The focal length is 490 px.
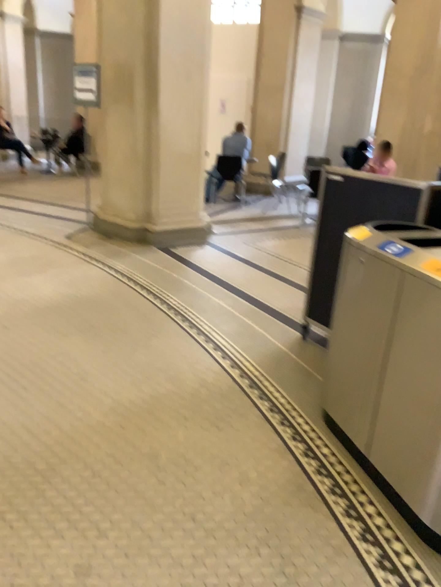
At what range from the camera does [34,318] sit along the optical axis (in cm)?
350

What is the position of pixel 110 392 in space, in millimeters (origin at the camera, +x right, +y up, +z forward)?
(-610, -551, 2709)

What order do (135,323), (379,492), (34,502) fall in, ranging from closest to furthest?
(34,502) < (379,492) < (135,323)

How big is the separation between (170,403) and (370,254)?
1324 mm

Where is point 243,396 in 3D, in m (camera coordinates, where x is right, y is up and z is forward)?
(0.12, -0.59, 2.76)

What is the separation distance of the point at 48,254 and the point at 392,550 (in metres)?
4.14

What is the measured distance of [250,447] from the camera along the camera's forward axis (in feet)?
7.68

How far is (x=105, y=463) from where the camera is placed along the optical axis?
2.17 m

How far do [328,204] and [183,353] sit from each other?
1.32 meters

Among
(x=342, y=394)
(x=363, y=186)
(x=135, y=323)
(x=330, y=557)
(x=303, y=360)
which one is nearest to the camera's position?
(x=330, y=557)

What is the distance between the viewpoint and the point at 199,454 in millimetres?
2268

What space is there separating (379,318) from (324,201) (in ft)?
4.26

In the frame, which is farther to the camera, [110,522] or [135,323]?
[135,323]

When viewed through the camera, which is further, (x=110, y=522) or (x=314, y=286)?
(x=314, y=286)

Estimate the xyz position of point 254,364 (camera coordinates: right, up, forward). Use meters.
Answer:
(0.21, -0.46, 3.12)

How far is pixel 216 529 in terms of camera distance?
1.86 meters

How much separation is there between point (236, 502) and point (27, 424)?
3.58ft

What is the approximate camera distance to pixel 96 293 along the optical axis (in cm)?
407

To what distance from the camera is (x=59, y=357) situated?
3.02 meters

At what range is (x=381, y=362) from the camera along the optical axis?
2.01m

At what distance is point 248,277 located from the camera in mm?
4660

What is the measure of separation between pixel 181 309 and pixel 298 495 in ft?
6.72
